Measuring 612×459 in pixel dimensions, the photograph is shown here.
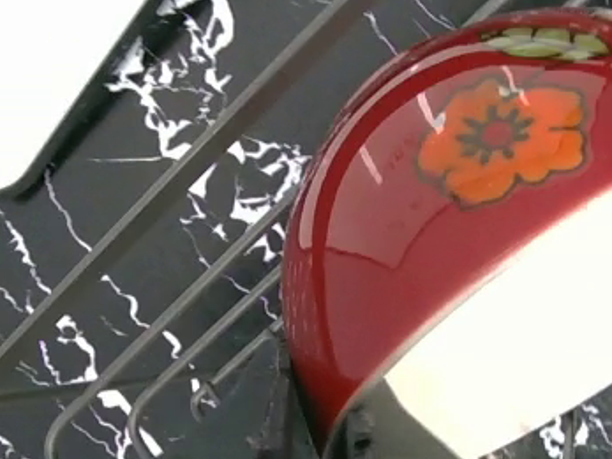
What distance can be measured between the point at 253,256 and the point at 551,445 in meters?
0.12

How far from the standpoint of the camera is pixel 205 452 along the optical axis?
0.283ft

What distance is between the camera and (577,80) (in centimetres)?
10.8

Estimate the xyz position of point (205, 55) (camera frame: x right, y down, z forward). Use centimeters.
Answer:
(-3.7, -6.4, 26.3)

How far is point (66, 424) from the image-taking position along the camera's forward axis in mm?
284

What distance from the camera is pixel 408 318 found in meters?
0.10

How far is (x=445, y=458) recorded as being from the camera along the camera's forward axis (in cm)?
8.4

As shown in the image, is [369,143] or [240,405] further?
[369,143]

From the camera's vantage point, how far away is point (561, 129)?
103mm

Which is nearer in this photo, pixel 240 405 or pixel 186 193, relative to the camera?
pixel 240 405

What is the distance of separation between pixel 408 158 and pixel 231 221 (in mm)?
149

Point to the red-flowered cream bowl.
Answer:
[475,180]

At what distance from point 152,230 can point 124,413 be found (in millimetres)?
75

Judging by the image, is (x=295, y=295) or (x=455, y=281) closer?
(x=455, y=281)

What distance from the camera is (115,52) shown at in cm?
26.4

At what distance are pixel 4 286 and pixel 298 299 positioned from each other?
211mm

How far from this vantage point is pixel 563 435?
218 mm

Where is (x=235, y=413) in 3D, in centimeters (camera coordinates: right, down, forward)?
(-1.0, 2.7, 10.1)
